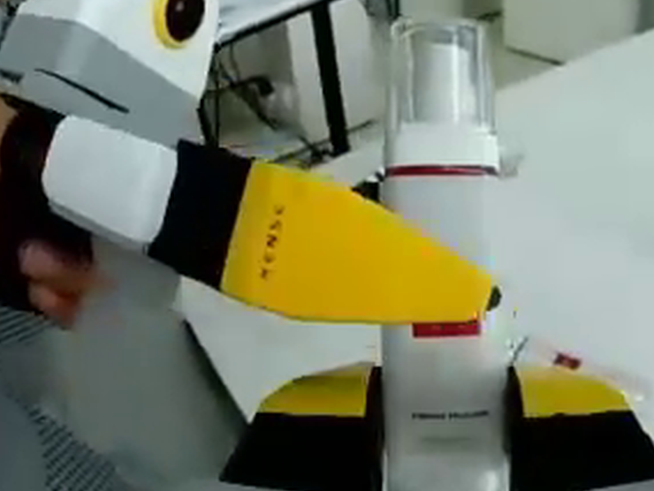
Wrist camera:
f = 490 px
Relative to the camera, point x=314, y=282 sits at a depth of 0.095 metres.
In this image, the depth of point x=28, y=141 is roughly 0.119 metres.
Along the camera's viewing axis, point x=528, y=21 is 2.574 metres out.
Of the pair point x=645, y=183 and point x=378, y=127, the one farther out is point x=378, y=127.
